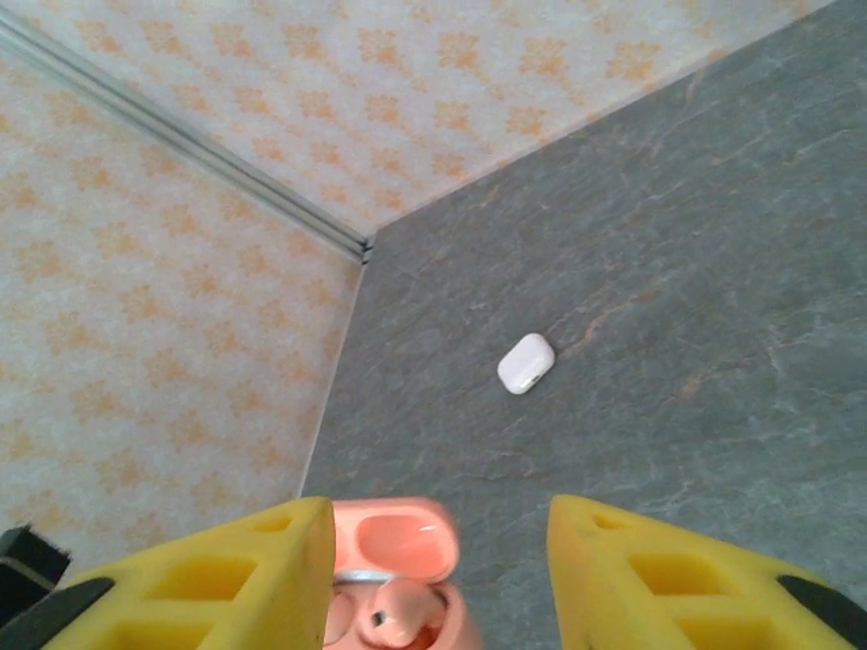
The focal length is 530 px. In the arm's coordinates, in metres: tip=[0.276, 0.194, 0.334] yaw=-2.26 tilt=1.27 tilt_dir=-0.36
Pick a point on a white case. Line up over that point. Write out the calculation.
White case: pixel (526, 363)
Spot straight below the gripper: right of the picture
Error right in the picture ≈ -0.182 m
Error up in the picture ≈ 0.256 m
Picture right, in the arm's axes = (cos(yaw), sin(yaw)) = (cos(-2.26), sin(-2.26)) = (-0.636, -0.772)
Picture up, in the arm's axes = (-sin(yaw), cos(yaw)) = (0.772, -0.636)
Move = error right × picture right + error up × picture up = -0.182 × (-0.636, -0.772) + 0.256 × (0.772, -0.636) = (0.313, -0.022) m
Target = tip + move = (0.276, 0.194) + (0.313, -0.022) = (0.589, 0.172) m
Distance to move = √(0.313² + (-0.022)²) = 0.314 m
Lined up before moving (within 0.02 m)? 0.314 ≥ 0.02, so no
